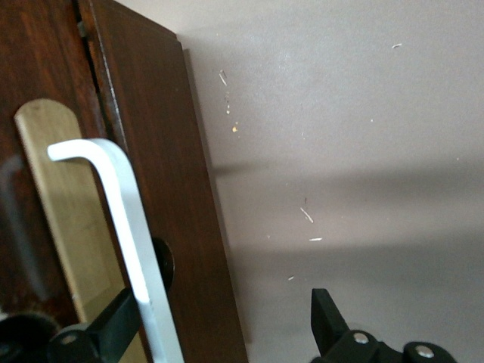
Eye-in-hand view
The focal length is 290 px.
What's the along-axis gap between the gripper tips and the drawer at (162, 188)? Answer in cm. 4.1
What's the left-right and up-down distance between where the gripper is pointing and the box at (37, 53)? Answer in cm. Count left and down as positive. [8.5, -12.5]
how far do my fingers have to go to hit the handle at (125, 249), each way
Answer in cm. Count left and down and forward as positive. [4.2, -3.7, -3.2]
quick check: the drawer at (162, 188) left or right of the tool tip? left
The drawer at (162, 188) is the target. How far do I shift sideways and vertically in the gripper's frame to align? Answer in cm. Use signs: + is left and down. [4.5, -5.6]
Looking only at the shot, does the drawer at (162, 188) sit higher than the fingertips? yes
